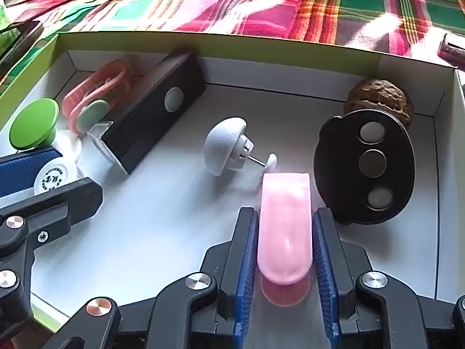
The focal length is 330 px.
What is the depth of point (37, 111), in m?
0.14
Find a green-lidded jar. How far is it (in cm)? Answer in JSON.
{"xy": [33, 124], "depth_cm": 13.0}
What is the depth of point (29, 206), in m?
0.10
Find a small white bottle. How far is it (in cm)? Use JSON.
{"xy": [55, 175], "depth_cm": 12.6}
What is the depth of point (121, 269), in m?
0.12
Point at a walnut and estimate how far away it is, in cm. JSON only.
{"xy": [381, 98], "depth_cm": 13.7}
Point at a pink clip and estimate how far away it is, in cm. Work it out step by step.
Pixel: (284, 231)
Edge pixels: (258, 239), (312, 239)
Size in the image = 312 - 258 = 54 px
Actual size: about 1.7 cm
Depth = focal length * actual size / size in the image = 330 * 1.7 / 54 = 10.4 cm
